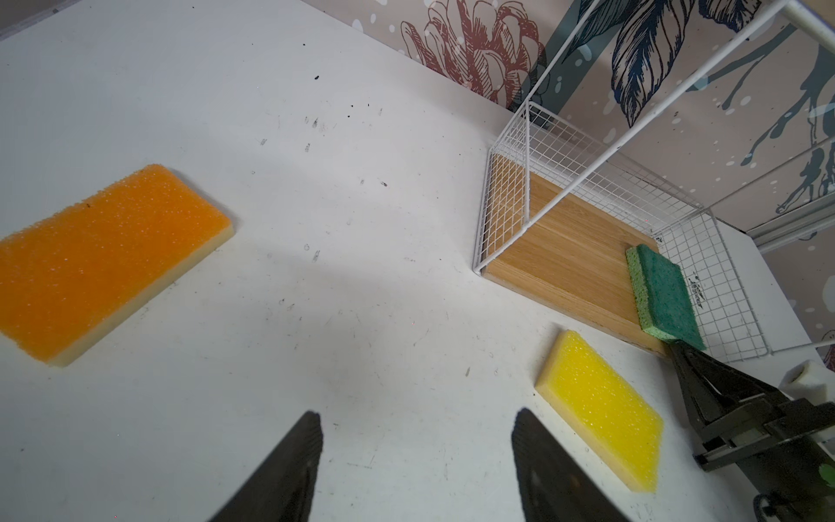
To close the horizontal gap between the green sponge @ (662,299) and the gripper by moving only the gripper, should it be shifted right or left?
(1) right
(2) left
1
Should a centred tool travel towards or away from the left side of the frame to grab the orange sponge @ (91,262)?
(1) away from
(2) towards
2
Would shifting the gripper slightly leftward, as seen by the camera, bring it nearer to the yellow sponge @ (592,397)?
(1) yes
(2) no
2
Does moving the yellow sponge @ (592,397) to the image centre require decreasing its x-coordinate?
(1) yes
(2) no
1
If the camera may only move in a straight line, which of the orange sponge @ (91,262) or the green sponge @ (662,299) is the shorter trip to bump?
(1) the green sponge
(2) the orange sponge
2
Which direction should the orange sponge @ (91,262) be pushed, away from the camera or toward the camera, so it ends up the same distance from the lens as the green sponge @ (662,299)?
(1) toward the camera
(2) away from the camera
2
